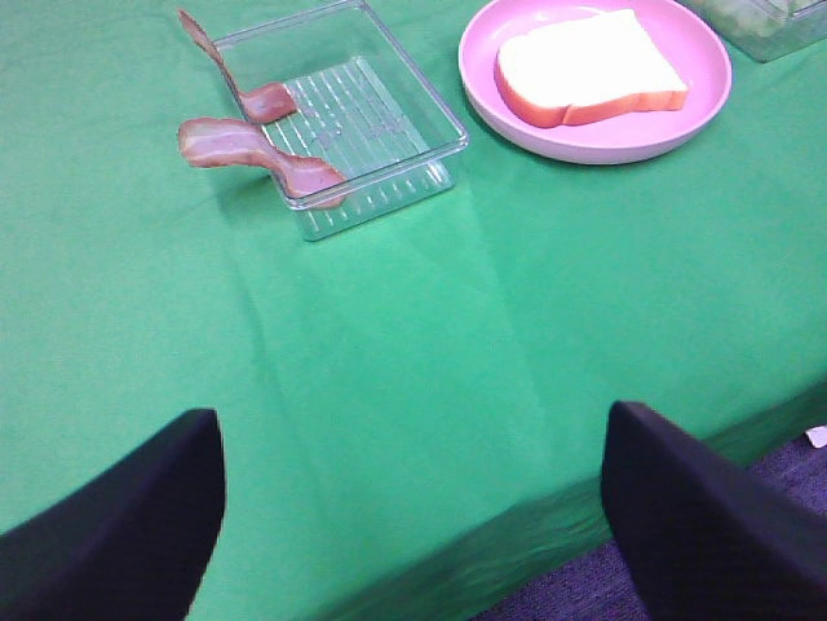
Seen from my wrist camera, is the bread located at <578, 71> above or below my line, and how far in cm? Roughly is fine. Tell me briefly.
Around 5 cm up, I think.
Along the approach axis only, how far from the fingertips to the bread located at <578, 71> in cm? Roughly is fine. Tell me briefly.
42 cm from the fingertips.
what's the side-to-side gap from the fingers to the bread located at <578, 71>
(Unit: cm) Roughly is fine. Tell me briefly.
Something like 14 cm right.
